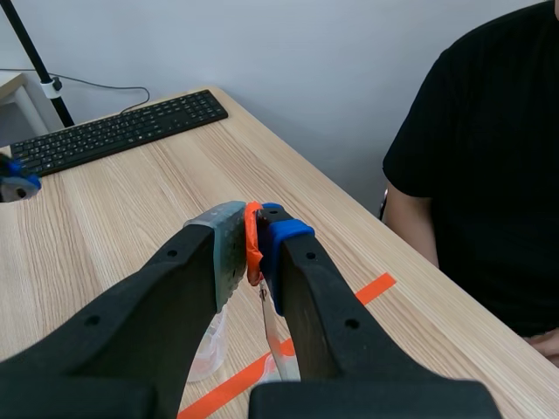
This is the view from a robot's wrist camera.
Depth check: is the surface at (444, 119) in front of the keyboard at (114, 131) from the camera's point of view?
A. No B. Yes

B.

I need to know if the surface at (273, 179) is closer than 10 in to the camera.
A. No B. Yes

A.

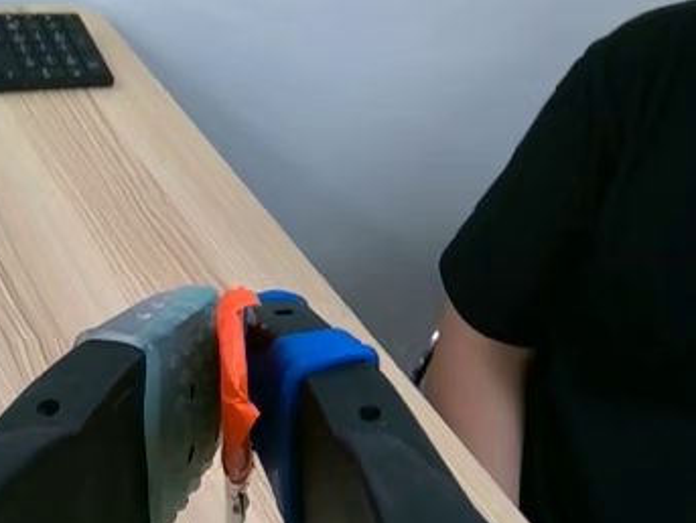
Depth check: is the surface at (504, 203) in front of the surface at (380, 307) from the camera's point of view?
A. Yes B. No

A.

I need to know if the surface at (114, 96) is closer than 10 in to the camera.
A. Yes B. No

B.

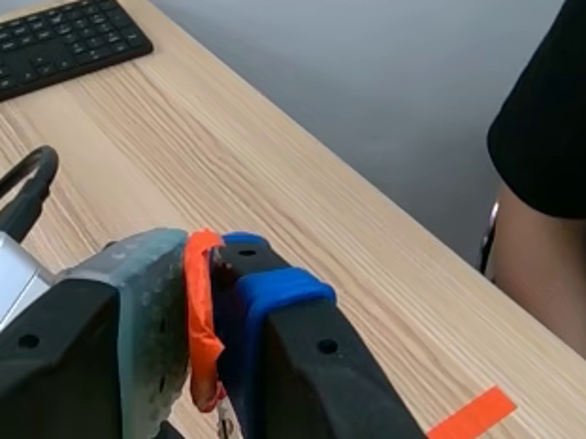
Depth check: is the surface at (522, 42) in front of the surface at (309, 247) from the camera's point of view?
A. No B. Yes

A.

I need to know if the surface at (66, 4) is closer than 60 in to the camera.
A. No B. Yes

B.

